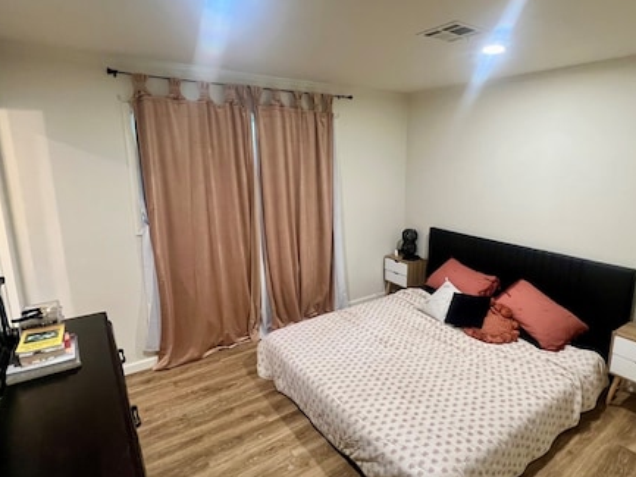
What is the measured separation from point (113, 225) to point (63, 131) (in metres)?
0.69

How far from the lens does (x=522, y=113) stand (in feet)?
9.86

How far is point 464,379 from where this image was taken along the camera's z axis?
7.35 feet

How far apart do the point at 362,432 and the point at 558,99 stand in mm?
2729

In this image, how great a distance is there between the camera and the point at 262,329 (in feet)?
12.1

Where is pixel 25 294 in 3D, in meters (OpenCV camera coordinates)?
(-1.93, 0.37, 2.83)

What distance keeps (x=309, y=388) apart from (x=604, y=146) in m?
2.62

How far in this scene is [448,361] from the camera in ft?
8.04

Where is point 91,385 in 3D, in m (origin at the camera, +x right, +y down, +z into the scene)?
(-0.86, 0.57, 1.60)

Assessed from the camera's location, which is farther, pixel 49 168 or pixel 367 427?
pixel 49 168

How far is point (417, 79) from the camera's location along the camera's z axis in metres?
3.28

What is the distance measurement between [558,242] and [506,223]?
489mm

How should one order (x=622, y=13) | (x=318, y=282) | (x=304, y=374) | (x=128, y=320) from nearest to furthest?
(x=622, y=13), (x=304, y=374), (x=128, y=320), (x=318, y=282)

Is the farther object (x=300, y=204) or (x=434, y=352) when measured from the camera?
(x=300, y=204)

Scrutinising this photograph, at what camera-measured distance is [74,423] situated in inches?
54.2

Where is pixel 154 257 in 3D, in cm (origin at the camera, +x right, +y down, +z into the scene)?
(-122, 14, 312)

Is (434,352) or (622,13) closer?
(622,13)

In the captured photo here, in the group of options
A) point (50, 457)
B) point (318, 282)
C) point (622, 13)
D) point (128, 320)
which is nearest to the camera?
point (50, 457)

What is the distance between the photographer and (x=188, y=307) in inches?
130

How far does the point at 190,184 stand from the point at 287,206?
2.77ft

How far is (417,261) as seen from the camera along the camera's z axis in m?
4.07

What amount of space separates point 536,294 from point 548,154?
111cm

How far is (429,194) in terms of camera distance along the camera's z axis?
4.01 meters
